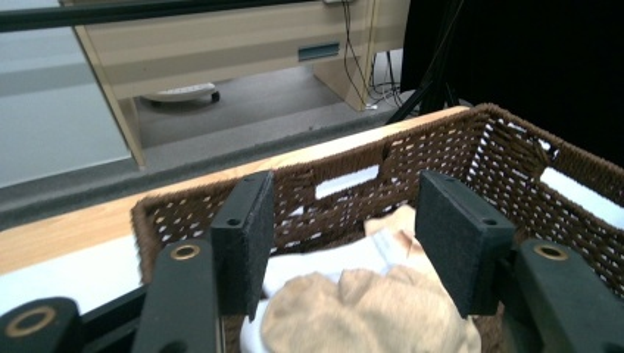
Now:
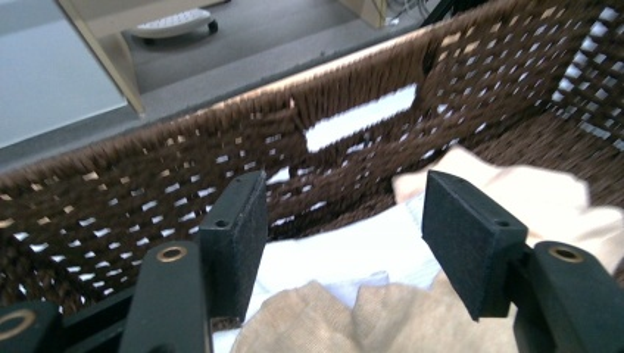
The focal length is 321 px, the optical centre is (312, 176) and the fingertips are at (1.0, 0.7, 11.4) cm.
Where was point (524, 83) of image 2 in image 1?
[445, 168]
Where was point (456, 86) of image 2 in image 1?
[402, 167]
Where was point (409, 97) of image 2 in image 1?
[375, 172]
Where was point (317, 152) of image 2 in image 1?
[320, 199]
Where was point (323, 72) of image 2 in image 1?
[328, 155]
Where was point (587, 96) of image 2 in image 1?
[483, 179]
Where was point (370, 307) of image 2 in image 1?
[348, 279]
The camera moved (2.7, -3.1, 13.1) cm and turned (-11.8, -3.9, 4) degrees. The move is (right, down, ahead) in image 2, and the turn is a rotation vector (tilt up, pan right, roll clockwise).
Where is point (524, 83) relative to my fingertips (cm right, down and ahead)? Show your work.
In image 1: (445, 168)
Lens distortion: small
Without the rotation = (445, 168) rotated by (11.8, 3.9, -4) degrees = (473, 88)
Disparity in x = 473 - 524 = -51 px
Pixels from centre = 473 - 312 = 161 px
Depth = (focal length * move right - pixels from centre * move ahead) / disparity = (321 * 2.7 - 161 * 13.1) / (-51) = (866.7 - 2109.1) / (-51) = -1242.4 / (-51) = 24.4 cm
Right of the camera: about 16.4 cm
Down from the camera: about -7.2 cm
Offset = (right, down, depth) - fingertips = (16.4, -7.2, 24.4) - (1.0, 0.7, 11.4) = (15.4, -7.9, 13.0) cm
Is that point where the fingertips would close? no
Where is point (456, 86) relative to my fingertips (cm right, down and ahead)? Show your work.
In image 1: (402, 167)
Lens distortion: small
Without the rotation = (402, 167) rotated by (11.8, 3.9, -4) degrees = (426, 91)
Disparity in x = 426 - 456 = -30 px
Pixels from centre = 426 - 312 = 114 px
Depth = (focal length * move right - pixels from centre * move ahead) / disparity = (321 * 2.7 - 114 * 13.1) / (-30) = (866.7 - 1493.4) / (-30) = -626.7 / (-30) = 20.9 cm
Right of the camera = (x - centre x) * depth / focal length = (456 - 312) * 20.9 / 321 = 9.4 cm
Down from the camera = (y - centre y) * depth / focal length = (86 - 176) * 20.9 / 321 = -5.9 cm
Offset = (right, down, depth) - fingertips = (9.4, -5.9, 20.9) - (1.0, 0.7, 11.4) = (8.4, -6.6, 9.5) cm
Is that point where the fingertips would close? no
